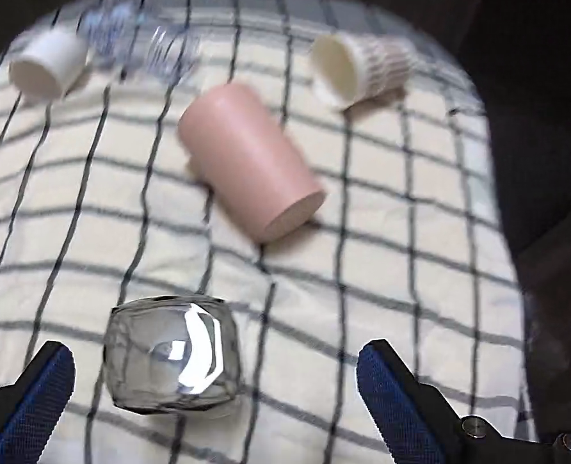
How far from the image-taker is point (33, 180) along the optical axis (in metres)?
0.299

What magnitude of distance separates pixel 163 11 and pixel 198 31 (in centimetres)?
7.2

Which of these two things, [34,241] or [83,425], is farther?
[34,241]

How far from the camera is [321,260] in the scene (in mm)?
297

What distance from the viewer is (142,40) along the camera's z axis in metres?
0.323

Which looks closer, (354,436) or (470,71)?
(354,436)

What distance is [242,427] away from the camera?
0.233 metres

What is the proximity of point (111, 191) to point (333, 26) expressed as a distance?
33.6cm

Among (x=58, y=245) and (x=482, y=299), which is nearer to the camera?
(x=58, y=245)

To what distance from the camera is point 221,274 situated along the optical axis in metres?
0.278

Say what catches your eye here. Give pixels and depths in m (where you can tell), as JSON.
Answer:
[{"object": "clear glass cup", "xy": [175, 354]}, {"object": "checked cloth", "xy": [56, 208], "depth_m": 0.289}]

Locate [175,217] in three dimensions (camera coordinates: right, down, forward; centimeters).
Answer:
(-8.5, -1.1, 29.8)

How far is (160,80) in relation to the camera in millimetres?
356

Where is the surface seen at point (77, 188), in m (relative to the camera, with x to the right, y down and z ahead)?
(-0.176, -0.038, 0.301)

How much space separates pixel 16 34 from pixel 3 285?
3.789 feet

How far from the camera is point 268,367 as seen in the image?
0.836ft

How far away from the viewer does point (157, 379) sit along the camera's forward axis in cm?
15.8

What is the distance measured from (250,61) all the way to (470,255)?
0.291 metres
